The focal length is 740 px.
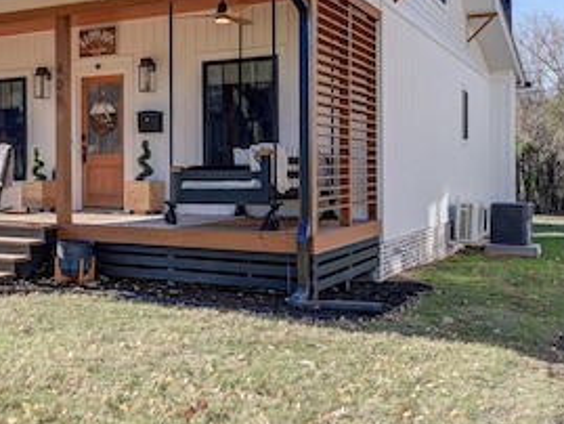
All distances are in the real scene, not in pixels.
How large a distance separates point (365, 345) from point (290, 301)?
1.33 meters

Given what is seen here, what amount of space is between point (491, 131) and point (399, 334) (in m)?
11.6

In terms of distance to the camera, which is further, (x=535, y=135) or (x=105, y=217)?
(x=535, y=135)

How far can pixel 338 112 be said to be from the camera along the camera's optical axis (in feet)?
28.3

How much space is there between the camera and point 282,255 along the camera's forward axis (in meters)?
7.19

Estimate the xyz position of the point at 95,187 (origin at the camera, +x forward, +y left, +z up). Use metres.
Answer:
(10.46, 2.71, 0.35)

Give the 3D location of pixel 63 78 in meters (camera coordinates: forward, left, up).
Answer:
(7.62, 2.33, 1.42)

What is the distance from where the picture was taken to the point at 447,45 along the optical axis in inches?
500

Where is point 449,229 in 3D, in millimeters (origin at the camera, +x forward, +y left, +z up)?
(13171, -2772, -287)

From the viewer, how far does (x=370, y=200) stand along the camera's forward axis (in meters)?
9.30

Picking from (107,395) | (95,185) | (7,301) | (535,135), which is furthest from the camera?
(535,135)

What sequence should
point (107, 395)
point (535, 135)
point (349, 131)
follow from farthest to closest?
1. point (535, 135)
2. point (349, 131)
3. point (107, 395)

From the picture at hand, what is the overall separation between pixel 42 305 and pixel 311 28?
11.5 feet

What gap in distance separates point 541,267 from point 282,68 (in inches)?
194

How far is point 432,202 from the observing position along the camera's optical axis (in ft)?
38.9

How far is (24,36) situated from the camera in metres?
10.7

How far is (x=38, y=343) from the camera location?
495 cm

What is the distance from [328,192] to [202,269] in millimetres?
1884

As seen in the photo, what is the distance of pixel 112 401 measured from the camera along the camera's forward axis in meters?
3.97

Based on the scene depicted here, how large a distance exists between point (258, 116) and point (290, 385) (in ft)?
17.9

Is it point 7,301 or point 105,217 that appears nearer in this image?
point 7,301

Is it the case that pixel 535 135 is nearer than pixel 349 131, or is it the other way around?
pixel 349 131

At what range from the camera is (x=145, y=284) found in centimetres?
783
